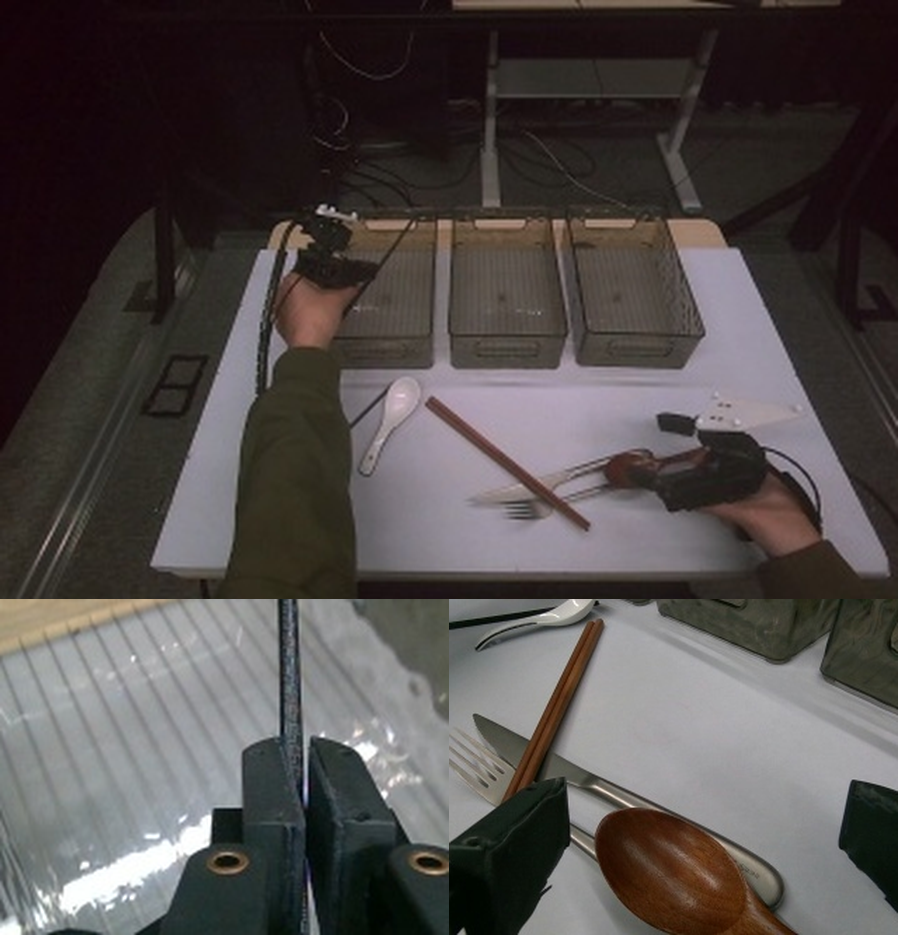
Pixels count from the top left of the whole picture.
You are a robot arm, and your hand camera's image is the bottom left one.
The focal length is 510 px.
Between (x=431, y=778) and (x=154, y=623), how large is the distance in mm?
135

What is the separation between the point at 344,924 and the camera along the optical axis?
78 millimetres

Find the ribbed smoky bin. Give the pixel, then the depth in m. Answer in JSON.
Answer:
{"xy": [107, 738], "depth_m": 0.201}

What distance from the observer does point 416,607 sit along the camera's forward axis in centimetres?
16.8

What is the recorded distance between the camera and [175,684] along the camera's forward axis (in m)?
0.214

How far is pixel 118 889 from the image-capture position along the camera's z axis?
0.579 ft

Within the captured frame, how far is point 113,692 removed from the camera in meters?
0.211

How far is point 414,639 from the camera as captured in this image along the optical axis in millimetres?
176

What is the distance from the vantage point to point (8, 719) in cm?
20.2

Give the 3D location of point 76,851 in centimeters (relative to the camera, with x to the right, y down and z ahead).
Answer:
(-5.1, 2.9, 18.1)

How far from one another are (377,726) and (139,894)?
0.378ft

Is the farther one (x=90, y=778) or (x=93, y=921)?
(x=90, y=778)

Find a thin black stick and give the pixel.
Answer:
(285, 609)

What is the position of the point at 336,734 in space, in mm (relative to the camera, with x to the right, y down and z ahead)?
(47, -14, 208)

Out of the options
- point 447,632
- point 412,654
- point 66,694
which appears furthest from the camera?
point 66,694

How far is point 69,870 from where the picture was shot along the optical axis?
178 mm

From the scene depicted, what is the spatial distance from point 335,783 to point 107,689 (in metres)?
0.146

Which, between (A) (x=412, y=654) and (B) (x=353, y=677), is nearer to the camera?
(A) (x=412, y=654)

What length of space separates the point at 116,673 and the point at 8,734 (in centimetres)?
4.9
